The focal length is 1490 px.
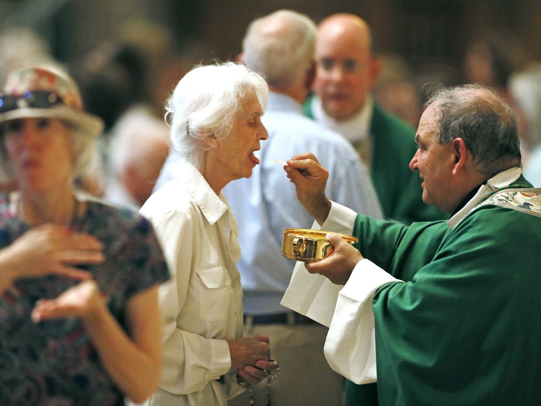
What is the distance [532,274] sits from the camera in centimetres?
500

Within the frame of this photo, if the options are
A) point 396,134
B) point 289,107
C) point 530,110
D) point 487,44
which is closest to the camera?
point 289,107

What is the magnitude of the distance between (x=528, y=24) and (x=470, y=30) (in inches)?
45.7

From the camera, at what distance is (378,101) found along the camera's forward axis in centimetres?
1791

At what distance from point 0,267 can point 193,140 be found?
221cm

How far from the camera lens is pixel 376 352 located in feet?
17.4

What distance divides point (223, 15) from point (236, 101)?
2001 centimetres

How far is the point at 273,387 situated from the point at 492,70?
8813 millimetres

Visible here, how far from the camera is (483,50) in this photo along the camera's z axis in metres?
15.5

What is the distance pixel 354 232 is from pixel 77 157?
9.03ft

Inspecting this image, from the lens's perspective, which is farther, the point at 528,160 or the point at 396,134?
the point at 528,160

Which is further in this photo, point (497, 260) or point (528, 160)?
point (528, 160)

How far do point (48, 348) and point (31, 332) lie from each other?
2.3 inches

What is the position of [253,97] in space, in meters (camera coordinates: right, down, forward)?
(-0.06, -0.40, 5.57)

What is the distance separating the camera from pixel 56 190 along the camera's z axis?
364cm

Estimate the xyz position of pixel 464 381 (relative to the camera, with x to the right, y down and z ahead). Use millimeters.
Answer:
(655, 602, 5022)

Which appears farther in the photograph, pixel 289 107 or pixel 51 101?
pixel 289 107

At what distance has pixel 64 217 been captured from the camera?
3.70m

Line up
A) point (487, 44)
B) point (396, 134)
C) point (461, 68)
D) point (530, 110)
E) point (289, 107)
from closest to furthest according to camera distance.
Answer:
point (289, 107) → point (396, 134) → point (530, 110) → point (487, 44) → point (461, 68)

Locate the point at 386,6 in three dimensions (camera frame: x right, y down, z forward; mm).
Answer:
(1952, -3304, 25022)

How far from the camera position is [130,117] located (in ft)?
35.6

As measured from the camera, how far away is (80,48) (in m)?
20.9

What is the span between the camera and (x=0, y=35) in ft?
56.8
